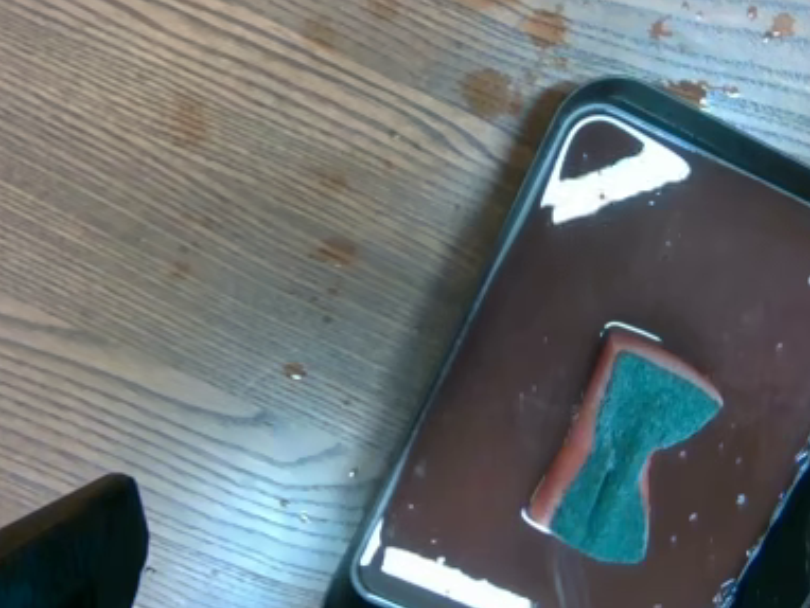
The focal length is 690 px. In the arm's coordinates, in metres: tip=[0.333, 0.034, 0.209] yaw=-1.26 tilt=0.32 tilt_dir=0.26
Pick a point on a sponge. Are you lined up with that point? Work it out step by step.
Sponge: pixel (632, 450)
Spot straight below the gripper: (469, 280)
Offset right in the picture ≈ 0.069 m
Offset up in the picture ≈ -0.068 m
Picture right, in the arm's axes = (cos(yaw), sin(yaw)) = (cos(-1.26), sin(-1.26)) = (0.306, -0.952)
Picture up, in the arm's axes = (-sin(yaw), cos(yaw)) = (0.952, 0.306)
Move = offset right × picture right + offset up × picture up = 0.069 × (0.306, -0.952) + (-0.068) × (0.952, 0.306) = (-0.044, -0.086) m
Goal = tip + move = (0.333, 0.034) + (-0.044, -0.086) = (0.289, -0.052) m
Distance to move = √((-0.044)² + (-0.086)²) = 0.097 m
Lined up (within 0.02 m)? 0.097 ≥ 0.02, so no
